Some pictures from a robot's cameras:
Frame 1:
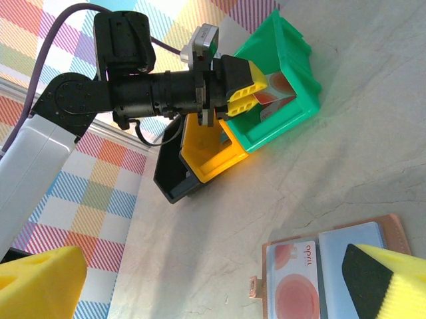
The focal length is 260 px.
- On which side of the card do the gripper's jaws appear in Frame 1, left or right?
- left
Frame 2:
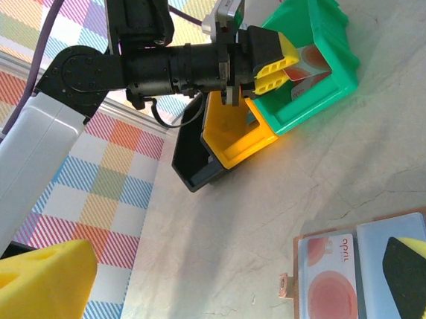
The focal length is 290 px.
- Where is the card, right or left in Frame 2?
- right
